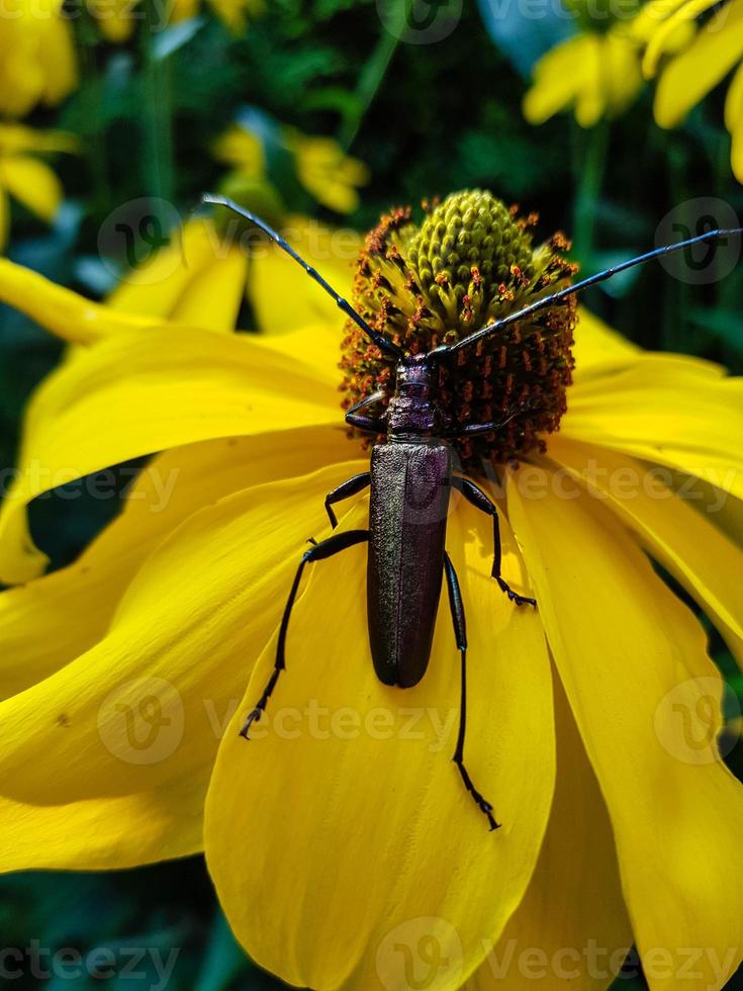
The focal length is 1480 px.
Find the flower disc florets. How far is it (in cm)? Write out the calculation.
Location: (456, 305)
Edge pixels: (407, 208), (541, 449)
Size in pixels = sqrt((541 - 407)**2 + (449 - 208)**2) = 276 px
Real size ~ 2.2 cm
Depth = focal length * real size / size in pixels = 1480 * 2.2 / 276 = 11.8 cm
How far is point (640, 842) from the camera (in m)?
0.10
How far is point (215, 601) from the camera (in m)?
0.11
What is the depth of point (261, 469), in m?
0.12
